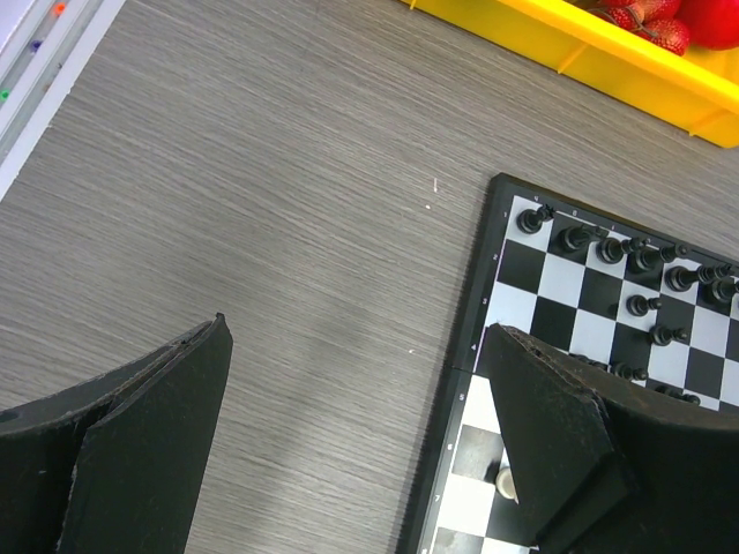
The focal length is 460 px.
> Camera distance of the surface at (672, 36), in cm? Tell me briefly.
The range from the camera to the surface at (672, 36) is 33.7 cm.
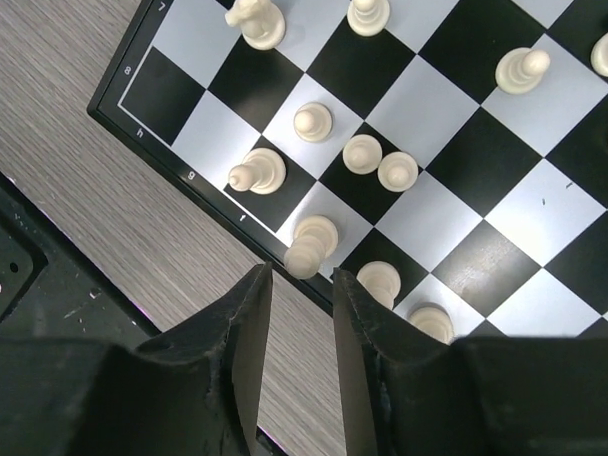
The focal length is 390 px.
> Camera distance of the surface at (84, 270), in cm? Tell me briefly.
The range from the camera to the surface at (84, 270) is 22.7 cm.
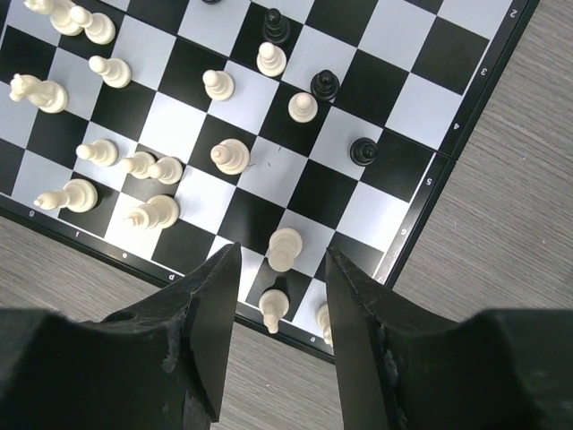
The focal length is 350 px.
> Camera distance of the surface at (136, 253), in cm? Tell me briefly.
The range from the camera to the surface at (136, 253) is 21.2 cm.
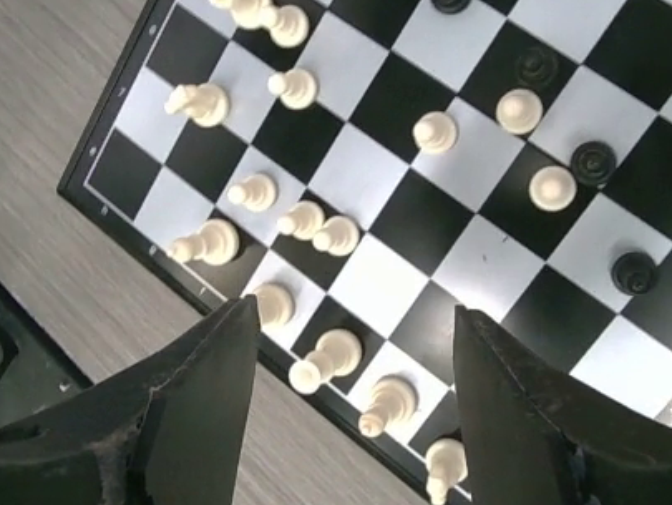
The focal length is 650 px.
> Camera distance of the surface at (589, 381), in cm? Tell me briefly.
The range from the camera to the surface at (589, 381) is 23.6 cm.
